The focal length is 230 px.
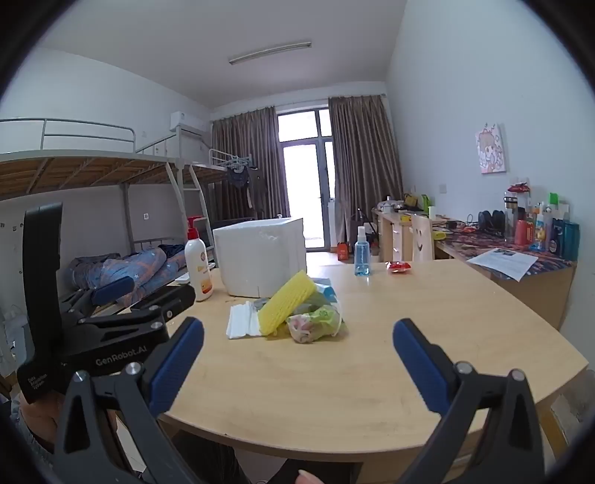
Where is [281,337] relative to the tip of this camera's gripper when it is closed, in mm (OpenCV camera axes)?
(-28, 97, 220)

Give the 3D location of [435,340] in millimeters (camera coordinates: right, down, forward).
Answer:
(205, 129, 277)

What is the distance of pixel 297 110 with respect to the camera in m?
3.589

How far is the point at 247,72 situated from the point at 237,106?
1023 millimetres

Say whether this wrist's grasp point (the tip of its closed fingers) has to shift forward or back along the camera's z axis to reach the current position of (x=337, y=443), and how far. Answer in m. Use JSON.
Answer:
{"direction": "forward", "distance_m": 0.023}

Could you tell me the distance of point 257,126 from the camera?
3.675m

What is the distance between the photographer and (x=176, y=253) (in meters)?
1.922

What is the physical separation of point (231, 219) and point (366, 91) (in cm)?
343.2

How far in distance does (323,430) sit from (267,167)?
4045 mm

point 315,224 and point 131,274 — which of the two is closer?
point 131,274

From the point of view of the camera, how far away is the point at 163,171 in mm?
2067

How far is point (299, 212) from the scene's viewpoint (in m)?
4.096

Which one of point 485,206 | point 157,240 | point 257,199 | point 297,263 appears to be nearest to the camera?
point 297,263

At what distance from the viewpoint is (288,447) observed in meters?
0.153

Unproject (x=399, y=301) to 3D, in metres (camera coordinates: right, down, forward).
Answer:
(0.205, 0.095, 0.420)

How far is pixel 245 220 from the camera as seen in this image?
151.64 inches

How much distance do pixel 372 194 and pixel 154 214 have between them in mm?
3379

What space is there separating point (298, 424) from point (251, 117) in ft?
14.739

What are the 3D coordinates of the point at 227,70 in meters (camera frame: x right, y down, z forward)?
(-1.088, -2.831, 2.562)

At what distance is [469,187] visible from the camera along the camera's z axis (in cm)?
131.1

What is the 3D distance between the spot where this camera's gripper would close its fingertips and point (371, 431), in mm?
152

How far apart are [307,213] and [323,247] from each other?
2.204 ft

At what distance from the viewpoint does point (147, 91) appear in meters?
2.145

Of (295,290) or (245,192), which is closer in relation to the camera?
(295,290)

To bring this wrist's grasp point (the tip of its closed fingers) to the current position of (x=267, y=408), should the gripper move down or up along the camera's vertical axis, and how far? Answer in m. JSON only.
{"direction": "down", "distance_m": 0.131}

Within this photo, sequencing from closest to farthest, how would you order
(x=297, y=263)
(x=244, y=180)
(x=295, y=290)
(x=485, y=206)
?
(x=295, y=290), (x=297, y=263), (x=485, y=206), (x=244, y=180)
